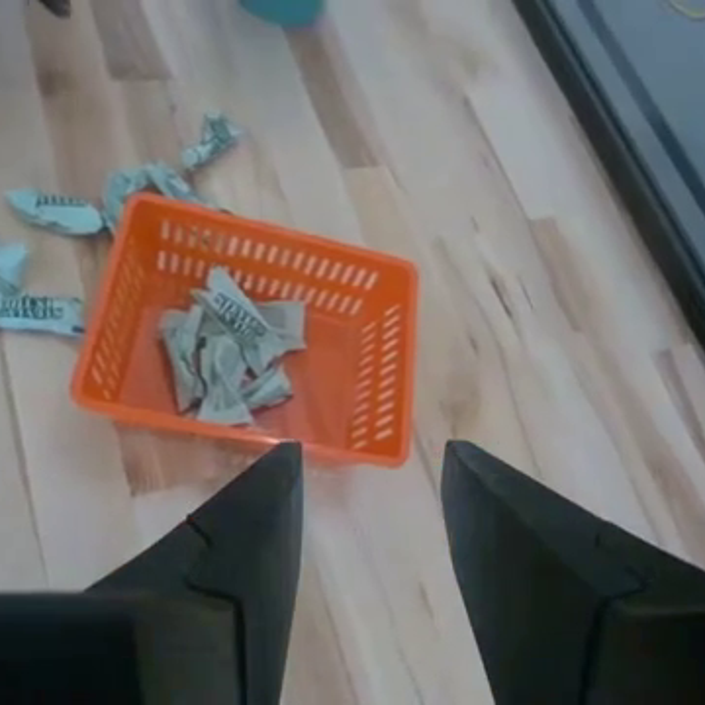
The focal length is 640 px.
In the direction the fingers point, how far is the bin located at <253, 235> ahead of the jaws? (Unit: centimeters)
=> 23.3
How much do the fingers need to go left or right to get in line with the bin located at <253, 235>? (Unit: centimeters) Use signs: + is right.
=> -4.2
